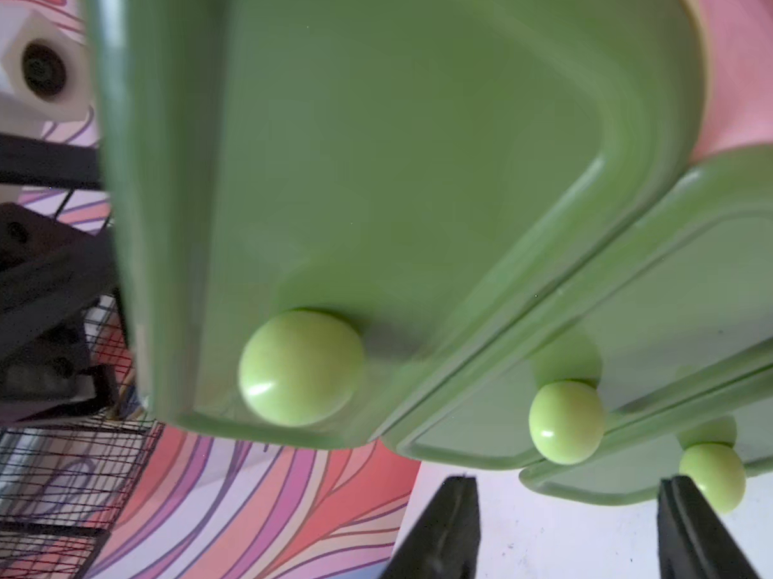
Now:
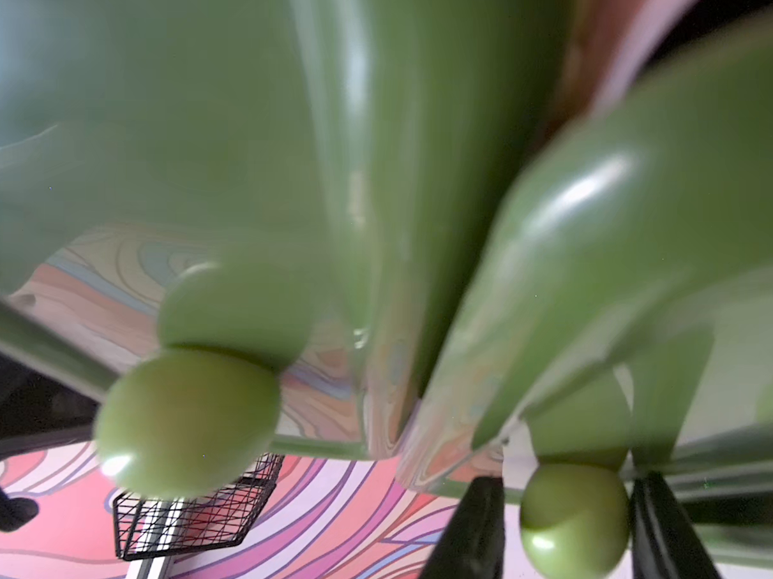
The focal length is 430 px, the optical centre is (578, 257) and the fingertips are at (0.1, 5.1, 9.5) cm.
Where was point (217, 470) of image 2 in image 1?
[330, 401]
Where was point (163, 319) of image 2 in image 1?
[291, 286]
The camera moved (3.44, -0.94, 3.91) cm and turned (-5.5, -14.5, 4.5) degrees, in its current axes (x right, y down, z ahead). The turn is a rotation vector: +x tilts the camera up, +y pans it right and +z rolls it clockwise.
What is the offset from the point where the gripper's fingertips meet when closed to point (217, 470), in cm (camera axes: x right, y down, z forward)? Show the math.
In image 1: (330, 401)
Lens distortion: small
Without the rotation = (330, 401) rotated by (5.5, 14.5, -4.5) degrees = (472, 357)
Disparity in x = 472 - 217 = 255 px
Pixels from centre = 472 - 578 = -106 px
Depth = (focal length · move right - pixels from centre · move ahead) / disparity = (430 · 3.44 - (-106) · 3.91) / 255 = (1479.2 - (-414.46)) / 255 = 1893.66 / 255 = 7.4 cm
Right of the camera ≈ -6.2 cm
Down from the camera ≈ 3.4 cm
From the fingertips = (right, down, depth) - fingertips = (-6.2, 3.4, 7.4) - (0.1, 5.1, 9.5) = (-6.3, -1.7, -2.1) cm
Between the fingers? no
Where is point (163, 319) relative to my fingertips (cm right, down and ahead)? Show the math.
In image 1: (291, 286)
Lens distortion: small
Without the rotation = (291, 286) rotated by (5.5, 14.5, -4.5) degrees = (430, 259)
Disparity in x = 430 - 163 = 267 px
Pixels from centre = 430 - 578 = -148 px
Depth = (focal length · move right - pixels from centre · move ahead) / disparity = (430 · 3.44 - (-148) · 3.91) / 267 = (1479.2 - (-578.68)) / 267 = 2057.88 / 267 = 7.7 cm
Right of the camera = (x - centre x) · depth / focal length = (163 - 578) · 7.7 / 430 = -7.4 cm
Down from the camera = (y - centre y) · depth / focal length = (319 - 257) · 7.7 / 430 = 1.1 cm
From the fingertips = (right, down, depth) - fingertips = (-7.4, 1.1, 7.7) - (0.1, 5.1, 9.5) = (-7.5, -4.0, -1.8) cm
Between the fingers? no
